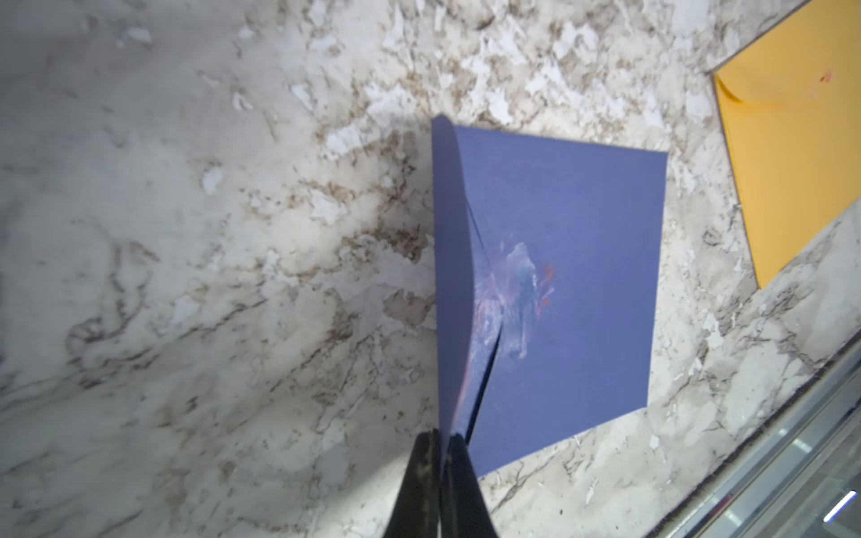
Would a gripper entering from the left border of the photo reach the yellow envelope seen at (x=787, y=86) sooner than one entering from the right border?
[A] no
[B] yes
A
If the image were mistakenly rotated 180 degrees, which side of centre would the yellow envelope seen at (x=787, y=86) land on, right or left?
[A] right
[B] left
B
